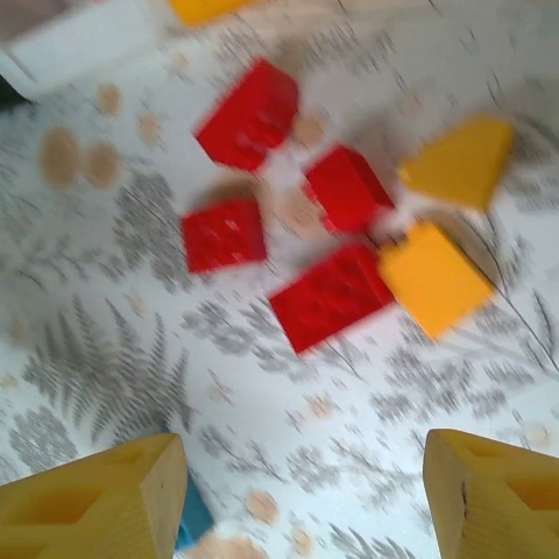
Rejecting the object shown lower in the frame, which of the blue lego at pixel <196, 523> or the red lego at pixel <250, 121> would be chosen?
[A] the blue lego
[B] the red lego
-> B
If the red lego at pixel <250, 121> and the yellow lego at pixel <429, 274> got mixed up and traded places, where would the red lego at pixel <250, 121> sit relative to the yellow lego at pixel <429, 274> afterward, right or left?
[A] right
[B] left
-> A
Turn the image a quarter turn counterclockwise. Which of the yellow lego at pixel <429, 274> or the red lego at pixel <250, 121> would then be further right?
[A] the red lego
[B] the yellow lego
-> B
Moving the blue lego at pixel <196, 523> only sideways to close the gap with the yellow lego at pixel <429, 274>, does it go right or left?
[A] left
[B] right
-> B
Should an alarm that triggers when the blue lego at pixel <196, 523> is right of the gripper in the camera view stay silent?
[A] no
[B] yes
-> B
